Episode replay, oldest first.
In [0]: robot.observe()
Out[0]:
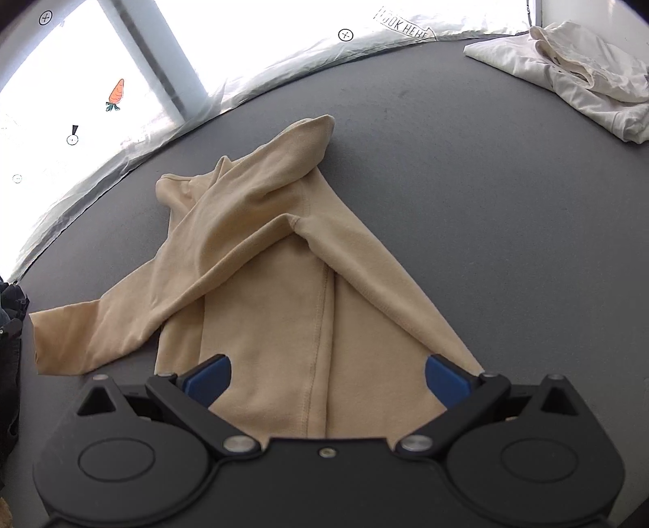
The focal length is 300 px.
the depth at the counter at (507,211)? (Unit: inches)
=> 9.0 in
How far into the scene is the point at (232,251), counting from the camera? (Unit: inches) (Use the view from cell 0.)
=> 9.1 in
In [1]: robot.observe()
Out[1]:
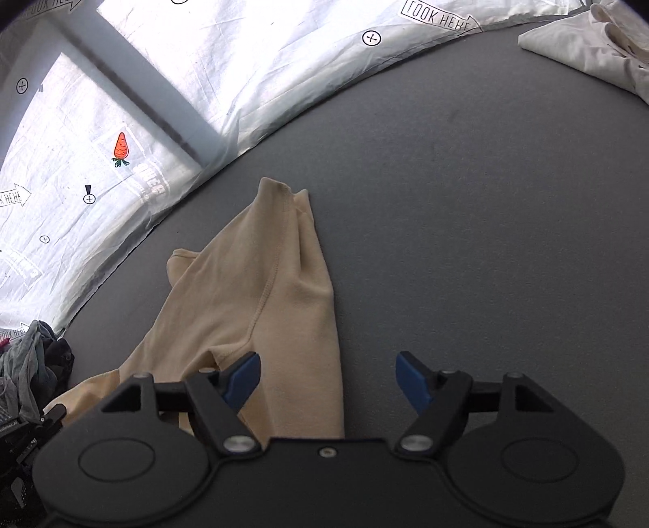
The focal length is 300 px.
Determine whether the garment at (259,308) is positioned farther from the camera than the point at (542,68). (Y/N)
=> N
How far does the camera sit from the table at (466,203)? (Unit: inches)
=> 8.2 in
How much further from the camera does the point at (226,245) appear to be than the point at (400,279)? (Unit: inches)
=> 1.6 in
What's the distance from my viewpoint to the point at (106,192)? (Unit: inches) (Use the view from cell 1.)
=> 17.9 in
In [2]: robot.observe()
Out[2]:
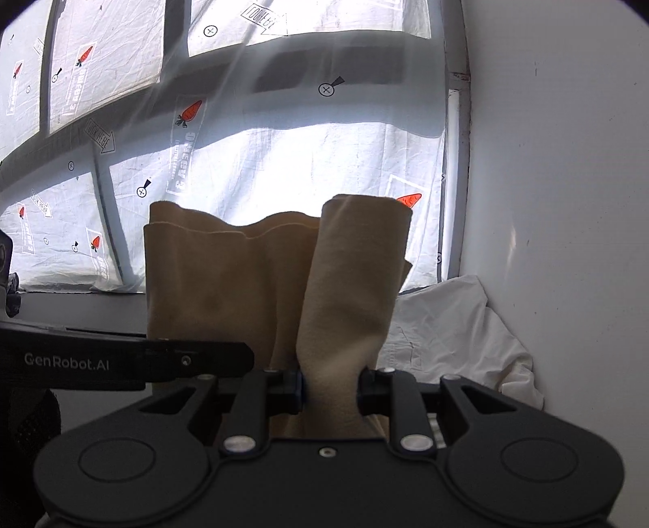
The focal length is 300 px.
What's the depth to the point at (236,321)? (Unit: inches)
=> 5.9 in
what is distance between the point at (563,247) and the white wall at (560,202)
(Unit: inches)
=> 2.0 in
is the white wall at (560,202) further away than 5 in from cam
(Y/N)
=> Y
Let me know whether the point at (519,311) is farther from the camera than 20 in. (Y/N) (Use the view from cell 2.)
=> N
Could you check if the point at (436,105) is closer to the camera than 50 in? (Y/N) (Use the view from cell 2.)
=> Y
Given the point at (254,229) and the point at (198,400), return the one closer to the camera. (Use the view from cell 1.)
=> the point at (198,400)
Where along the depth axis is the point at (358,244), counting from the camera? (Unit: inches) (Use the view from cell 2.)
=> 4.7 in
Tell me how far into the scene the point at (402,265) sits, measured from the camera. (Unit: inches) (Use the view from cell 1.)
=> 8.3 in
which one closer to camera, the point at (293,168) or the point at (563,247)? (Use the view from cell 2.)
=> the point at (563,247)
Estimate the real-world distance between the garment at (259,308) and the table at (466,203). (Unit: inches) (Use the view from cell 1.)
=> 6.8 in
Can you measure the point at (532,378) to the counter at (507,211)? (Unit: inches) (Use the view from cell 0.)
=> 5.7 in
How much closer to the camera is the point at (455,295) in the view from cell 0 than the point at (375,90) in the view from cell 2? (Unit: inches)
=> 11.5 in
